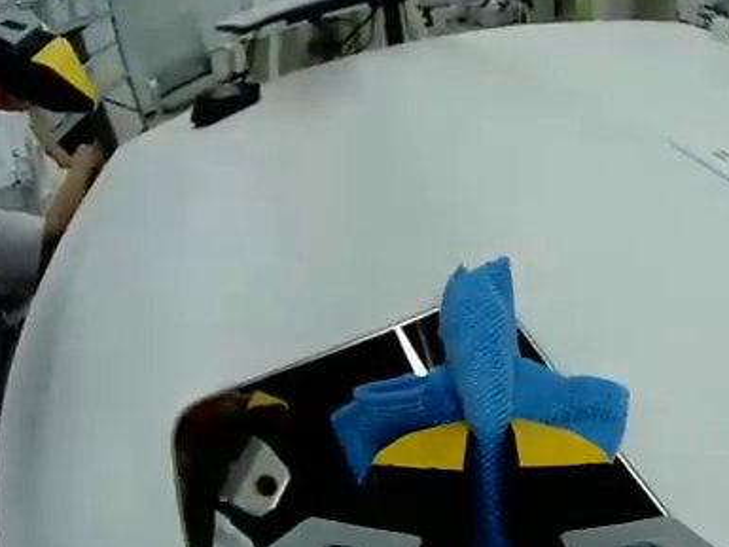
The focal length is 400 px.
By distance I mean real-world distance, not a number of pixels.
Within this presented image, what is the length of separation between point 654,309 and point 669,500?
0.287ft

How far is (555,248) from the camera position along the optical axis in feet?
0.599

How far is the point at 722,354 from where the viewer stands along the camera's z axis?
0.373 feet

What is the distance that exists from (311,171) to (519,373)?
23.0 centimetres

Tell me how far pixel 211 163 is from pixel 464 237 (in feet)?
0.901

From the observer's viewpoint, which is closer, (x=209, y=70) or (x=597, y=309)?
(x=597, y=309)

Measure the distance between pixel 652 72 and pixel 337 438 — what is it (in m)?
0.495

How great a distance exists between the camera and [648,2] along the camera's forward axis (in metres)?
2.315

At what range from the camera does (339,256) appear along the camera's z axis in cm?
21.8

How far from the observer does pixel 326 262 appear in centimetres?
21.7

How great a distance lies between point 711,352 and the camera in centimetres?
11.6

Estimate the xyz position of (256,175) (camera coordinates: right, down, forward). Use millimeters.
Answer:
(-92, -78, 317)

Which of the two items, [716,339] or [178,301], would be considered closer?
[716,339]

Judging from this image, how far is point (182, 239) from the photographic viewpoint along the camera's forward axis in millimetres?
276

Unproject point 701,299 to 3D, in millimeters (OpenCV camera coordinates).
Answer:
(151, 15, 135)

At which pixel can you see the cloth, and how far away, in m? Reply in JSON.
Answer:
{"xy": [483, 385], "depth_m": 0.111}

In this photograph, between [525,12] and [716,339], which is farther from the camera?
[525,12]

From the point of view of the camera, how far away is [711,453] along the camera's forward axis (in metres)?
0.091
